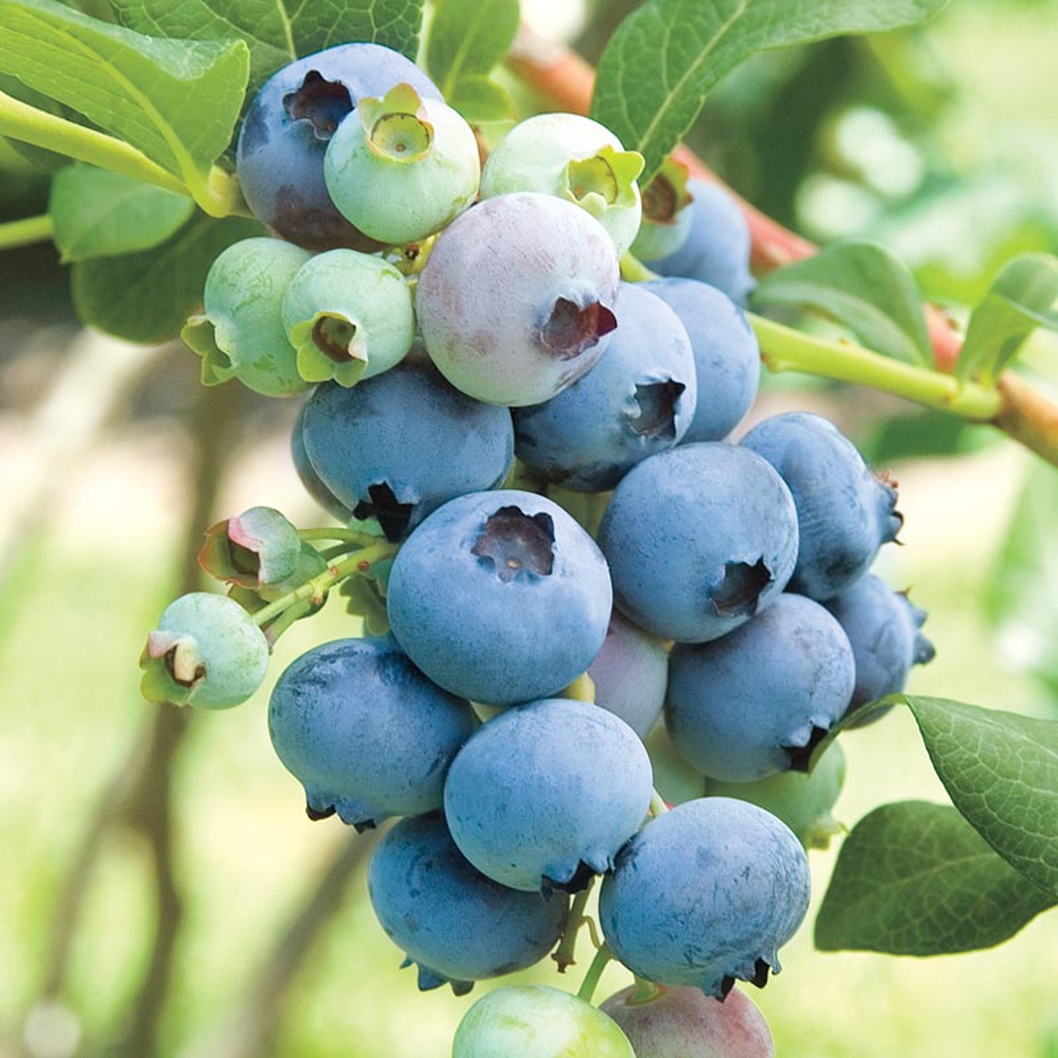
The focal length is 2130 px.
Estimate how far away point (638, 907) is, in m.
0.147
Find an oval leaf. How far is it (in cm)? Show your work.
Position in the image: (921, 886)
Edges: (831, 884), (1053, 899)
Size in pixels = sqrt((1053 - 831)^2 + (899 - 884)^2) = 223 px
Physical size: about 2.0 cm
Depth = focal length * physical size / size in pixels = 2130 * 2.0 / 223 = 19.1 cm
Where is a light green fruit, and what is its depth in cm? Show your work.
Position in the image: (570, 169)
Edges: (500, 140), (639, 199)
Size in pixels = sqrt((639 - 500)^2 + (199 - 140)^2) = 151 px
Physical size: about 1.1 cm
Depth = focal length * physical size / size in pixels = 2130 * 1.1 / 151 = 15.5 cm
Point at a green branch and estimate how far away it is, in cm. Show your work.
Position in the image: (870, 370)
Edges: (757, 336), (1000, 407)
Size in pixels = sqrt((1000 - 757)^2 + (407 - 336)^2) = 253 px
Physical size: about 2.4 cm
Depth = focal length * physical size / size in pixels = 2130 * 2.4 / 253 = 20.2 cm
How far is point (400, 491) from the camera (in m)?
0.152
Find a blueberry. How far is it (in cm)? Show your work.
Position in the image: (500, 597)
Edges: (392, 570), (606, 623)
Size in pixels = sqrt((606 - 392)^2 + (623 - 570)^2) = 220 px
Physical size: about 1.5 cm
Depth = focal length * physical size / size in pixels = 2130 * 1.5 / 220 = 14.5 cm
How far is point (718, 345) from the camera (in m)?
0.166
